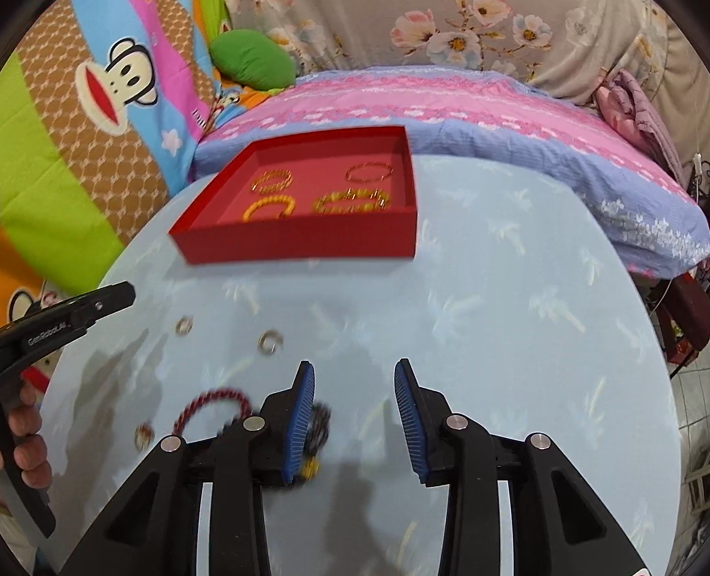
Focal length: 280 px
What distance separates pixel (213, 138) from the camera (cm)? 50.5 cm from the camera.
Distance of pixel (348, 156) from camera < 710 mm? Yes.
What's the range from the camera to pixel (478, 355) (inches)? I'd estimate 6.9 in.
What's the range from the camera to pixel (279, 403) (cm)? Estimated at 8.7 cm.
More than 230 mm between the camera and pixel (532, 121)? Yes.
